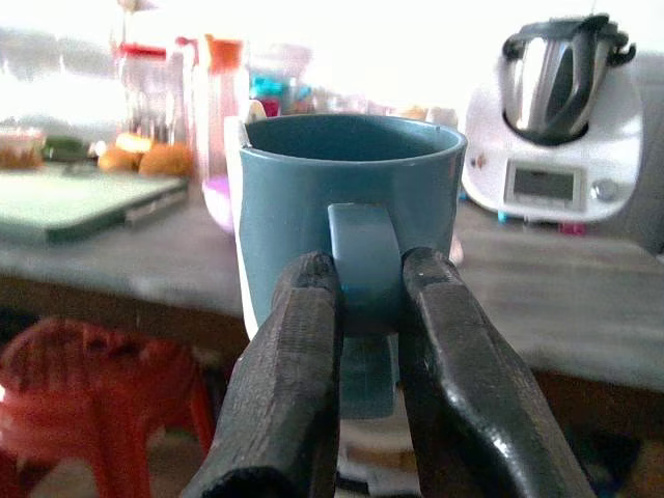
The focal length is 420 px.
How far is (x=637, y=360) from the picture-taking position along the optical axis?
13.44 inches

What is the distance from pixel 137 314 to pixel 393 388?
1.163 ft

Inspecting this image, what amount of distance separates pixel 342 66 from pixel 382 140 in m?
0.801

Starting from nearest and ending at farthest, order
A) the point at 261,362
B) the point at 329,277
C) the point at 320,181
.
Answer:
the point at 261,362
the point at 329,277
the point at 320,181

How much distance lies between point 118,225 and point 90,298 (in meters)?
0.138

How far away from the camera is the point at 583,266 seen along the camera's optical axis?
53.1 cm

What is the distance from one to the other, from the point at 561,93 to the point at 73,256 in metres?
0.699

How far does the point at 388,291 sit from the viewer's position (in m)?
0.086

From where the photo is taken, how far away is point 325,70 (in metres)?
0.915

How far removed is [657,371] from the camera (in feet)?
1.083

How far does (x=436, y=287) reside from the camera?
0.248ft

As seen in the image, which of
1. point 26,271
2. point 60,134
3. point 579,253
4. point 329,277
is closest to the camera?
point 329,277

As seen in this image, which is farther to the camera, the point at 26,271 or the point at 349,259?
the point at 26,271

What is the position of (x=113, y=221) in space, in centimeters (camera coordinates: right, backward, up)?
(-26.8, -52.0, 2.6)

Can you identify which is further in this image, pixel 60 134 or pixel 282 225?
pixel 60 134

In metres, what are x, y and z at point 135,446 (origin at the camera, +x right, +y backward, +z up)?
(-0.288, -0.621, -0.303)

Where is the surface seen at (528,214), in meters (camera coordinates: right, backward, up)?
(0.307, -0.645, 0.044)

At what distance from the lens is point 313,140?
175 mm

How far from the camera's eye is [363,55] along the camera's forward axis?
88.9 cm

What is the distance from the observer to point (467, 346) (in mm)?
62

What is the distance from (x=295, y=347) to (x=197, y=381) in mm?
815

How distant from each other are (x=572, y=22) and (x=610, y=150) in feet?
0.672

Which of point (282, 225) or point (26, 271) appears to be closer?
point (282, 225)
